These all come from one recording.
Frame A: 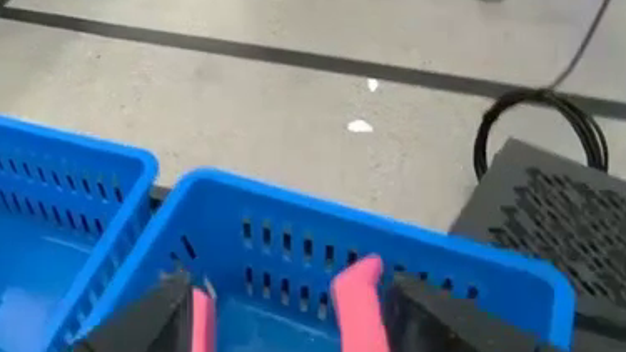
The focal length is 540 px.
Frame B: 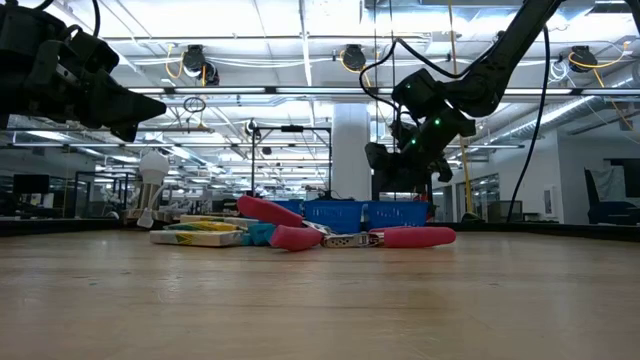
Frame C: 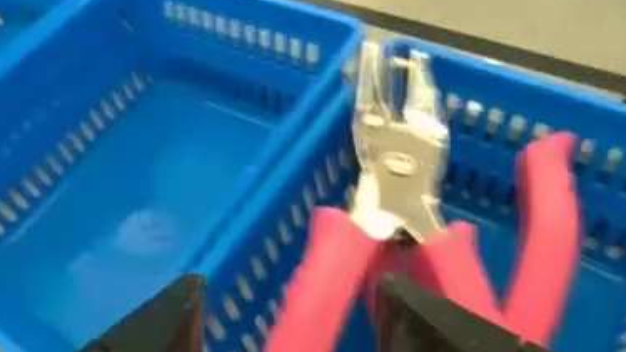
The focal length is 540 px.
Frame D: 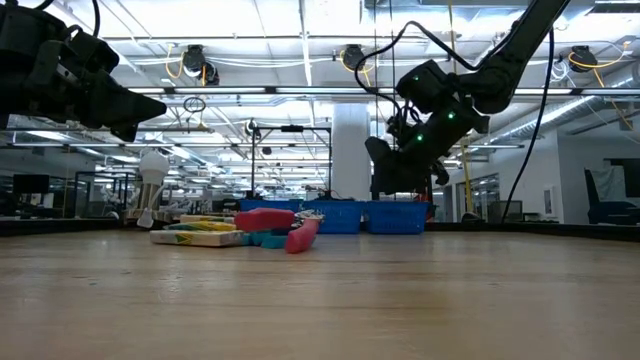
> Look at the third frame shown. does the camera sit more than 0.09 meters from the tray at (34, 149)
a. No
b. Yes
b
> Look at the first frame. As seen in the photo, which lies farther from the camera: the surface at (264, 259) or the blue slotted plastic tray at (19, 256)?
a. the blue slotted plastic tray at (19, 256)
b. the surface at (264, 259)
a
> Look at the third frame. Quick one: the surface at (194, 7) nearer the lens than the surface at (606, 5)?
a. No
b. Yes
b
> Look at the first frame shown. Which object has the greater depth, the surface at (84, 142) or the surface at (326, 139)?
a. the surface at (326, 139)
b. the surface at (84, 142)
a
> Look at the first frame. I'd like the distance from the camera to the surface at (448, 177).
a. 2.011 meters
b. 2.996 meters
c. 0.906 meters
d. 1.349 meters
d
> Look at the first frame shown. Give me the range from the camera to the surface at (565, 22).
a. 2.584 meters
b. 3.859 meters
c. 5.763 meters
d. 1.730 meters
d
